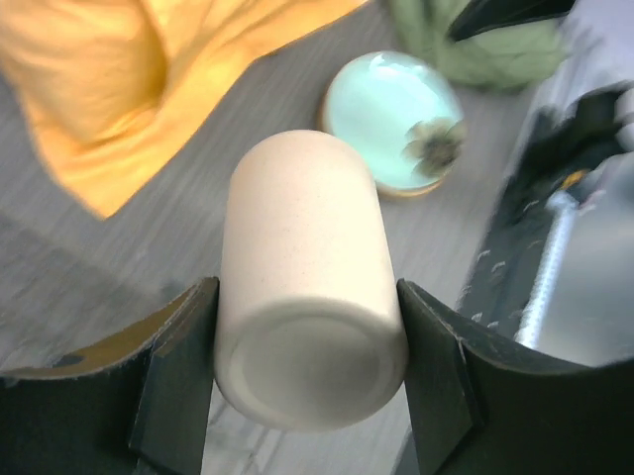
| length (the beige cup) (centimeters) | 11.9 |
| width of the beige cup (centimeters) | 5.7 |
